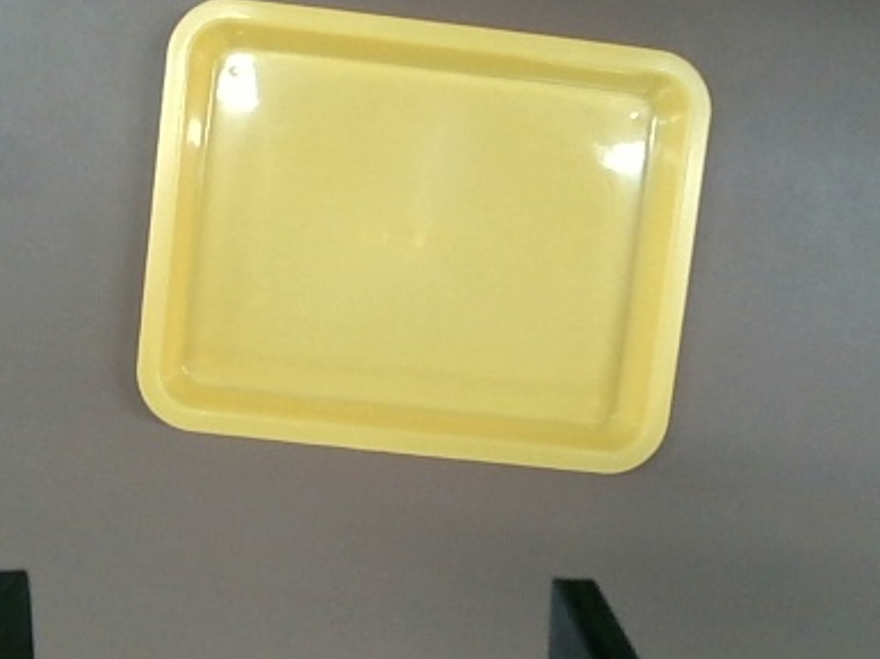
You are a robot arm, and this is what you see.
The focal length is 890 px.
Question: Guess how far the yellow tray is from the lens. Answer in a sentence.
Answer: Its depth is about 572 mm.

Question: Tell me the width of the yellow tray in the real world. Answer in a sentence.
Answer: It measures about 341 mm.

